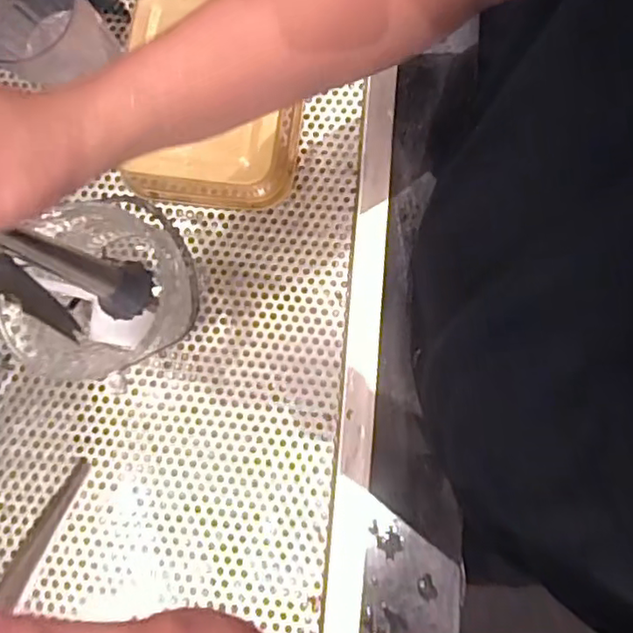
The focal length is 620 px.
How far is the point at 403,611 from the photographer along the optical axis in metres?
0.511

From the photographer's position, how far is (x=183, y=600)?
56.8 cm

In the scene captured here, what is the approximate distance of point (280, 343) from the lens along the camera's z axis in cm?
56.8

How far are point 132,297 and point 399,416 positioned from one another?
223mm

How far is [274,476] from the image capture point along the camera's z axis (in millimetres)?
579

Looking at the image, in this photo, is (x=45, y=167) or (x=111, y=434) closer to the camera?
(x=45, y=167)

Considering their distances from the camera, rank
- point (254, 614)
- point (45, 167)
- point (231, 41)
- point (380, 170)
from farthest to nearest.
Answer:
point (254, 614)
point (380, 170)
point (231, 41)
point (45, 167)

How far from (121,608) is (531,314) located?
1.446ft

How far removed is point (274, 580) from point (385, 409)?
0.566 feet

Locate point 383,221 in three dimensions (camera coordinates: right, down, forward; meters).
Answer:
(0.054, -0.080, 0.493)

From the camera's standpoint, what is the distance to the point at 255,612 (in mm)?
569

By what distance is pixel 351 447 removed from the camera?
507 millimetres

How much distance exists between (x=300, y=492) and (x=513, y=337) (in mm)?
319

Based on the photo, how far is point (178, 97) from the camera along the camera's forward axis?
284 millimetres

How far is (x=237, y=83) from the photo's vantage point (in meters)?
0.295

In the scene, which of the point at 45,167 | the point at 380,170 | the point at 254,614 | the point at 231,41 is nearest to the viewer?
the point at 45,167

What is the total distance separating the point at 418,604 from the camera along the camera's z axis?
0.509 m

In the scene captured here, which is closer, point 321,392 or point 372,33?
point 372,33

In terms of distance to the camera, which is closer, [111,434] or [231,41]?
[231,41]

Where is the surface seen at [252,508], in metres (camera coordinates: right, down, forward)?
(-0.054, 0.148, 0.578)

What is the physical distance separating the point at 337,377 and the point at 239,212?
16.9cm

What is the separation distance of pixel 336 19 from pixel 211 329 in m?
0.333

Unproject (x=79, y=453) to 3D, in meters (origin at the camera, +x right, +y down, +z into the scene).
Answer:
(-0.204, 0.106, 0.581)
